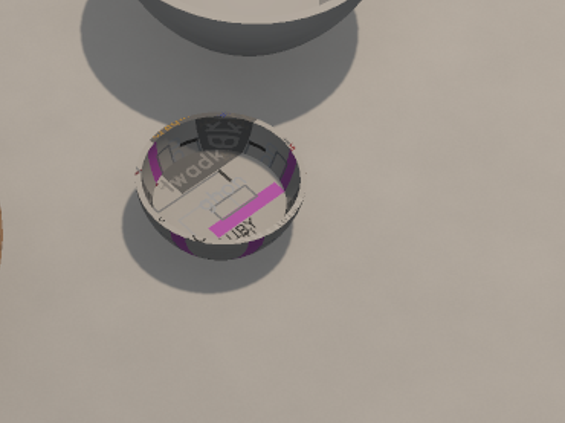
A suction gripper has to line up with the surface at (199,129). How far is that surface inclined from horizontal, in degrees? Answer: 77
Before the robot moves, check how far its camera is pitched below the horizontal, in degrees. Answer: 52
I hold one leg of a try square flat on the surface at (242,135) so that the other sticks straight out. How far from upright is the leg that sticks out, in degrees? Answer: 73
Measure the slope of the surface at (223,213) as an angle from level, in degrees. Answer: 0
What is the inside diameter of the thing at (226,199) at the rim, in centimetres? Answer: 5
